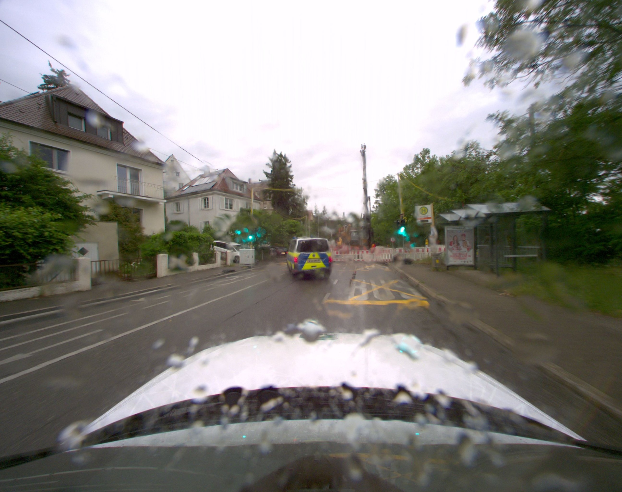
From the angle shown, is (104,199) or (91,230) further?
(104,199)

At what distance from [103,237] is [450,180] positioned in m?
18.4

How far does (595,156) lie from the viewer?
222 inches

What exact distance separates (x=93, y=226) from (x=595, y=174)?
80.1ft

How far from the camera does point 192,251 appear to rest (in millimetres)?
14521

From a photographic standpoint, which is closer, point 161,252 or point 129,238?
point 161,252

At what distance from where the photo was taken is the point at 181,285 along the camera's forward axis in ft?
31.7

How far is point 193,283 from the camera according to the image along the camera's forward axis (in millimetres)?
10187

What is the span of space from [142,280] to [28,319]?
618cm

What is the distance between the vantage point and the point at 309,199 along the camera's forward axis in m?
58.8

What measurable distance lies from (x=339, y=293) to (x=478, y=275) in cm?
607

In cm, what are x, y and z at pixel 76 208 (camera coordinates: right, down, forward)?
(-1092, -161, 1062)

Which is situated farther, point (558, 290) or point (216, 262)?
point (216, 262)

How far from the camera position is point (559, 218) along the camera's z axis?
1110 centimetres

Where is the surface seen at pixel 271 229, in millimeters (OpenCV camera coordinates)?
(-4303, -1431, 22562)

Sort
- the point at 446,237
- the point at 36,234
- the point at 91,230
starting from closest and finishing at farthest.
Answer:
the point at 36,234 < the point at 446,237 < the point at 91,230

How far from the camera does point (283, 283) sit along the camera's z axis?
32.1ft

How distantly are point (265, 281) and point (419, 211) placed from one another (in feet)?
27.9

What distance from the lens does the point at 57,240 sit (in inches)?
304

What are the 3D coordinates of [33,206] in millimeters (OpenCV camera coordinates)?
(-10919, -1464, 9010)

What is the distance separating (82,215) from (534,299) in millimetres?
17109

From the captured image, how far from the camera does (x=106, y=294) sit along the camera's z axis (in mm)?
7977

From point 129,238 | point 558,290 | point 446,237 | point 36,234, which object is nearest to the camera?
point 558,290
